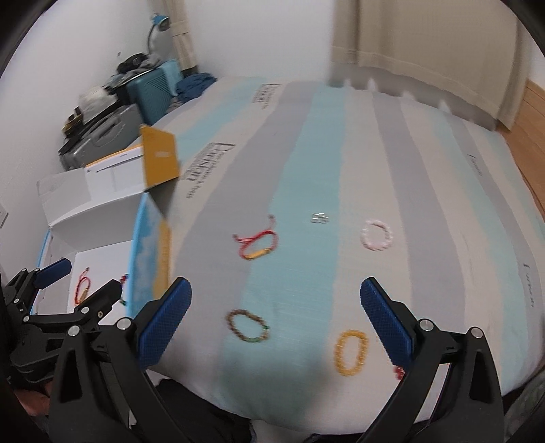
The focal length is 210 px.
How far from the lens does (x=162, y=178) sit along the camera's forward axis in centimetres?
39.5

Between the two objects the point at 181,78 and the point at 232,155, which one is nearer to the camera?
the point at 232,155

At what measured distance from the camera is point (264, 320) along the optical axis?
301 mm

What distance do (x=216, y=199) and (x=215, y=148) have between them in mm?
245

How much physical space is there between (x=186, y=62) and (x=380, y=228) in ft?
4.293

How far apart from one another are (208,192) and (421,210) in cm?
52.6

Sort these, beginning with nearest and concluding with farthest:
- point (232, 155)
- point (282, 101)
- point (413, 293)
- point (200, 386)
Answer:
1. point (200, 386)
2. point (413, 293)
3. point (232, 155)
4. point (282, 101)

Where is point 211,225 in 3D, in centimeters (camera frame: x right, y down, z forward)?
(-13.7, 0.6, 41.6)

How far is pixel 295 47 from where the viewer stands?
845mm

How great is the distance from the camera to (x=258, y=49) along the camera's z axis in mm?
885

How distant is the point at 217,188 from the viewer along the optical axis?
49.0cm

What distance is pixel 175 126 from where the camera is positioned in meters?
0.761

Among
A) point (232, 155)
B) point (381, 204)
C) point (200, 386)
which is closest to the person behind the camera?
point (200, 386)

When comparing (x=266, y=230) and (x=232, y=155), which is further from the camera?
(x=232, y=155)

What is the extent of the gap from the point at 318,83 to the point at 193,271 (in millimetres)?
1102

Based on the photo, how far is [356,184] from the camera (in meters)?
0.493

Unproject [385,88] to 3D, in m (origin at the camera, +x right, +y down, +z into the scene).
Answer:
(0.608, -0.759, 0.901)

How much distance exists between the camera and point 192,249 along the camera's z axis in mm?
380

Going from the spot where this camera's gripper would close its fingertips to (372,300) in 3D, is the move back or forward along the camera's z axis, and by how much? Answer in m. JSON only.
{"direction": "back", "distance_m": 0.032}

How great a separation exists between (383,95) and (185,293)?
48.14 inches

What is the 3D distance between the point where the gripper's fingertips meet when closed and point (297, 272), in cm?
22.8

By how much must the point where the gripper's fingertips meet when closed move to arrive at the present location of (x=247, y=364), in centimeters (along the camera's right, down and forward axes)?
(-4.7, 17.5, 12.8)

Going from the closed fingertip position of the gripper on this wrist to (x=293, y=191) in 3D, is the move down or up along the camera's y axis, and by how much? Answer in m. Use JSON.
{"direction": "up", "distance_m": 0.107}

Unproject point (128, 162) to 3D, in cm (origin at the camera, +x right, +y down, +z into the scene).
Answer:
(-43.5, -17.3, 47.7)

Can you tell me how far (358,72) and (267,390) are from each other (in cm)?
133.3

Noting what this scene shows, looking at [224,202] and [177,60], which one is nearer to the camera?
[224,202]

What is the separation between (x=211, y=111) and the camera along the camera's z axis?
2.710 feet
